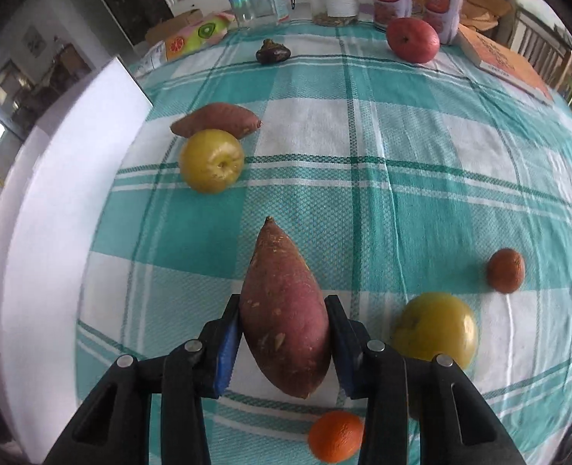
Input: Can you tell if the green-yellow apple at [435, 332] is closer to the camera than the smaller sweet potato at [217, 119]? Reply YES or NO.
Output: YES
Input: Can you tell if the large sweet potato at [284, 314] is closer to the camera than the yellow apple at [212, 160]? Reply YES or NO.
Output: YES
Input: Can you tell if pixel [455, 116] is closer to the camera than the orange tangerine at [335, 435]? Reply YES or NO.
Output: NO
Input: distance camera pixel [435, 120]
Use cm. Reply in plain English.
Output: In this image, the depth of pixel [435, 120] is roughly 17.1 cm.
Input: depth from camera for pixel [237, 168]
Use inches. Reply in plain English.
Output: Pixel [237, 168] is at a depth of 6.8 in.
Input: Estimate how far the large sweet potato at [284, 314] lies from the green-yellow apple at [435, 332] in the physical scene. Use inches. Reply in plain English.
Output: The segment joining the green-yellow apple at [435, 332] and the large sweet potato at [284, 314] has a length of 3.0 in.
